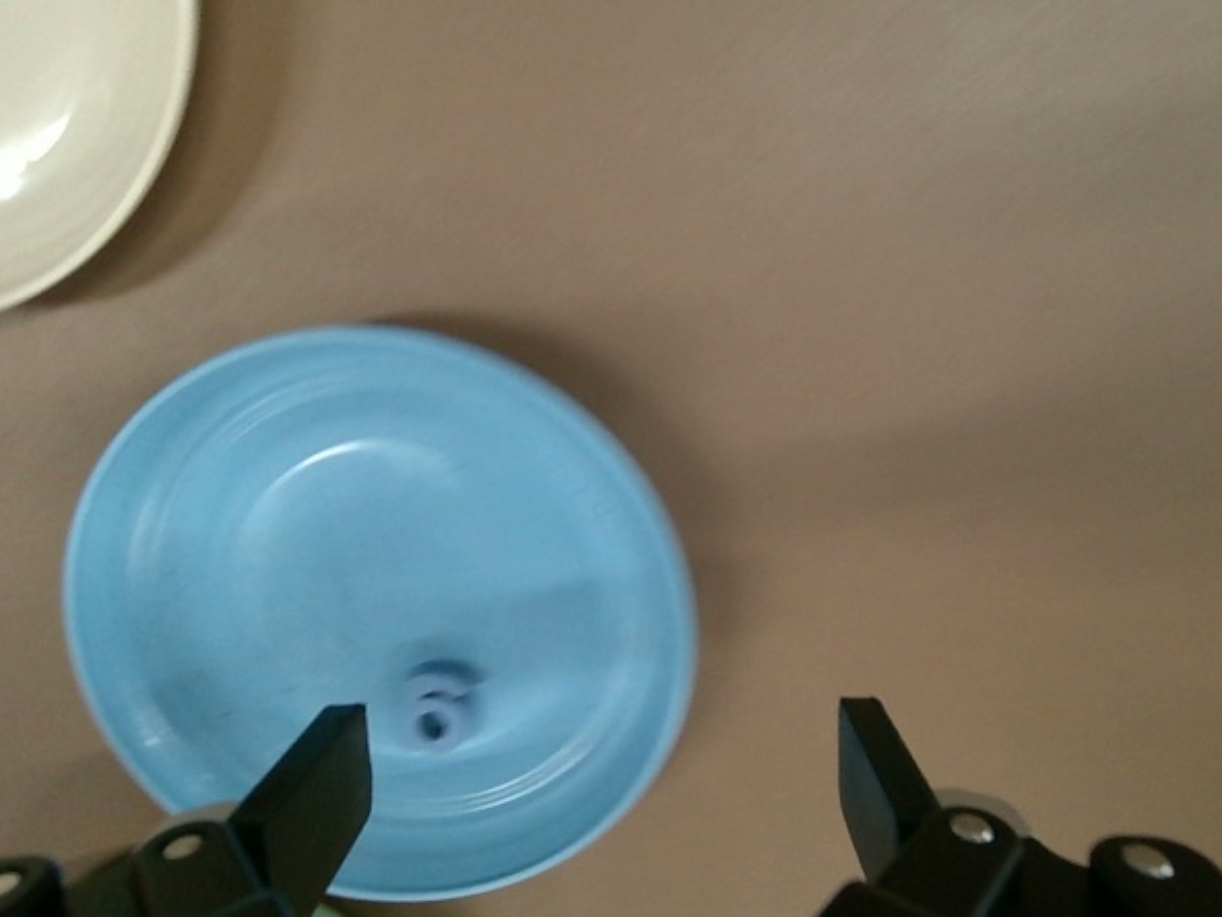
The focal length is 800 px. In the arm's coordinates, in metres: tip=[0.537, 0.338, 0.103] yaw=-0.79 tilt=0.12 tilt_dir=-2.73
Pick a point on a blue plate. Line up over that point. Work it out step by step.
Blue plate: at (347, 515)
Spot straight below the gripper: (633, 543)
Gap right in the picture ≈ -0.093 m
Gap up in the picture ≈ 0.008 m
Picture right, in the arm's axes = (cos(yaw), sin(yaw)) = (cos(-0.79), sin(-0.79)) = (0.704, -0.710)
Picture up, in the arm's axes = (-sin(yaw), cos(yaw)) = (0.710, 0.704)
Move = gap right · picture right + gap up · picture up = -0.093 · (0.704, -0.710) + 0.008 · (0.710, 0.704) = (-0.060, 0.072) m
New position = tip + move = (0.537, 0.338) + (-0.060, 0.072) = (0.477, 0.410) m
Distance to move = √((-0.060)² + 0.072²) = 0.094 m
Lined up before moving (within 0.02 m)? 0.094 ≥ 0.02, so no
